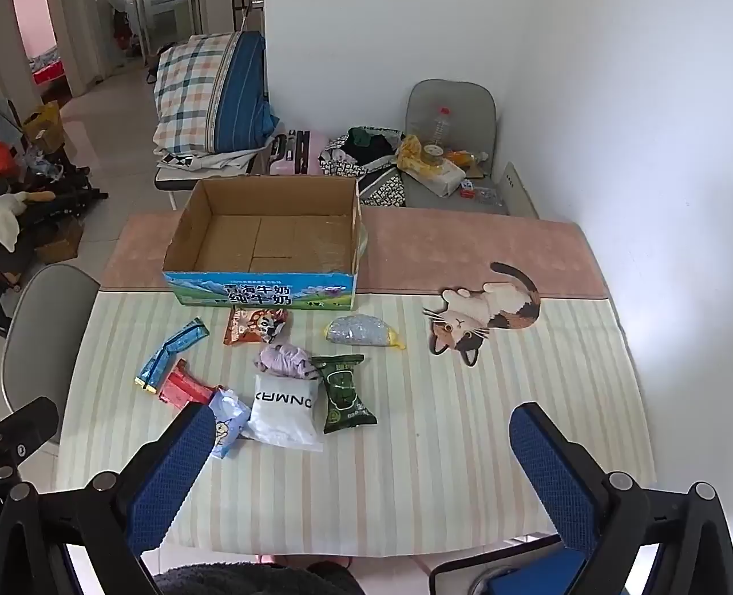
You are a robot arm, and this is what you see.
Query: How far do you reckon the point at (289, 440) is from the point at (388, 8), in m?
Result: From the point at (289, 440) to the point at (388, 8) it is 1.30 m.
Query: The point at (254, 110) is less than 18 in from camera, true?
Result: No.
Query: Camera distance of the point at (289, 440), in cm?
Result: Looking through the camera, the point at (289, 440) is about 46 cm away.
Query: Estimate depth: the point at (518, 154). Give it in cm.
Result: The point at (518, 154) lies at roughly 117 cm from the camera.
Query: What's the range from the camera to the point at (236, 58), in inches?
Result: From the lens, the point at (236, 58) is about 43 in away.
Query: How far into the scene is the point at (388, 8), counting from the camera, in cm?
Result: In camera coordinates, the point at (388, 8) has a depth of 92 cm.
